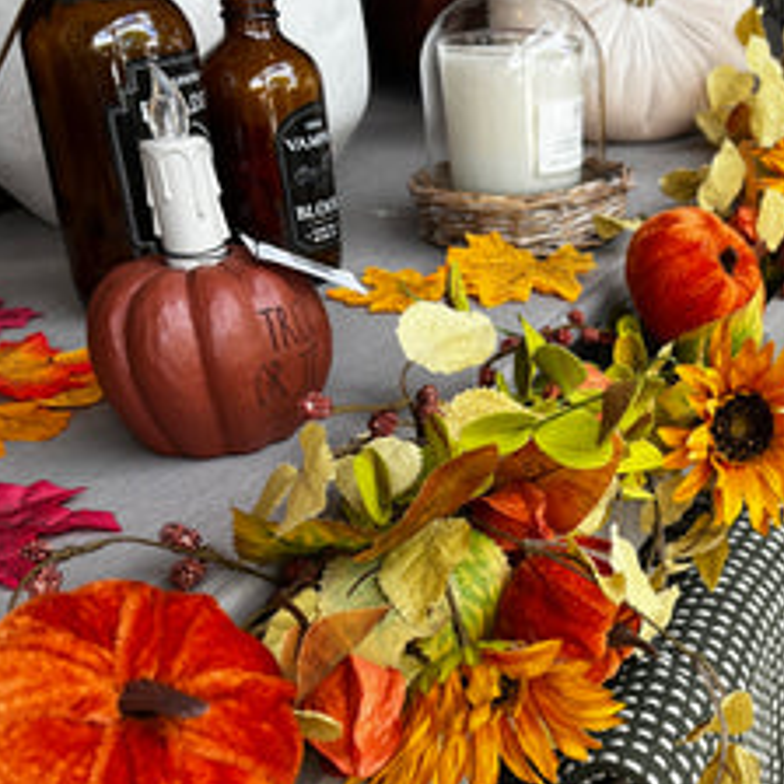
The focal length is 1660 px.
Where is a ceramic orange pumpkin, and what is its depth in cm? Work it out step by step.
Position in the image: (208, 351)
Edges: (89, 344), (330, 358)
Size in pixels = sqrt((330 - 89)**2 + (358 - 344)**2) = 241 px
Physical size ~ 11.4 cm
Depth = focal length * physical size / size in pixels = 1660 * 11.4 / 241 = 78.5 cm
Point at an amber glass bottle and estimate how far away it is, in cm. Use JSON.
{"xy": [103, 92], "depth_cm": 87.4}
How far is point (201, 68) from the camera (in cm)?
92.5
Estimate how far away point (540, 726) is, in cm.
74.7
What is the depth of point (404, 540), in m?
0.70
